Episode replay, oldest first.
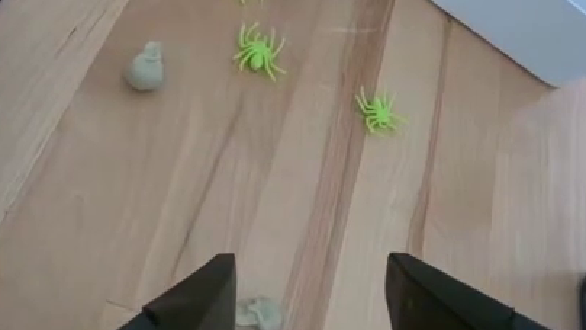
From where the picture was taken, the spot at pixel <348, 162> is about 10.0 in away.
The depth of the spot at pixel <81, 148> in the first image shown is 7.6 in.
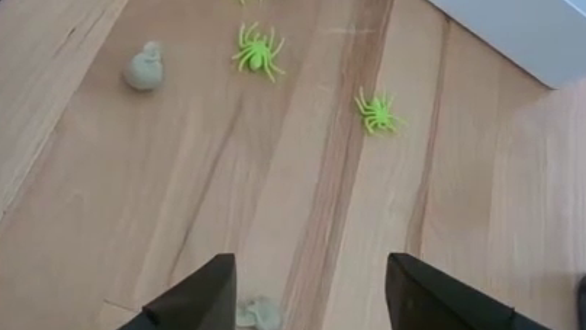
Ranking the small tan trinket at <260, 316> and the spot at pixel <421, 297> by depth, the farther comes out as the small tan trinket at <260, 316>.
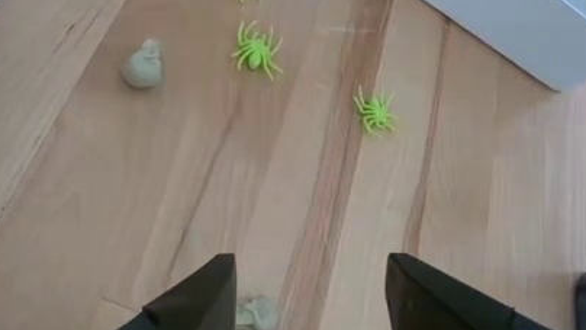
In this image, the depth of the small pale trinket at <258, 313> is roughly 7.9 in.
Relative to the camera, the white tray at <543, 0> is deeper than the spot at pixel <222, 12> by 2.1 in.
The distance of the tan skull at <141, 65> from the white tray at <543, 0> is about 9.7 in.
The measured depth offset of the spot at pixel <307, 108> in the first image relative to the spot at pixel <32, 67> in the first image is 2.3 in.
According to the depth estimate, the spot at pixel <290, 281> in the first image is 8.4 in from the camera.
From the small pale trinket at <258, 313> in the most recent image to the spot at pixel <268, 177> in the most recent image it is 2.5 in.
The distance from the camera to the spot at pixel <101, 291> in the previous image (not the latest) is 6.9 in.
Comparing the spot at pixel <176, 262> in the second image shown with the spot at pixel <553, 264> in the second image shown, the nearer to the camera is the spot at pixel <176, 262> in the second image shown.
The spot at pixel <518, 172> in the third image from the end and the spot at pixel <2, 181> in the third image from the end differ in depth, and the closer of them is the spot at pixel <2, 181> in the third image from the end.
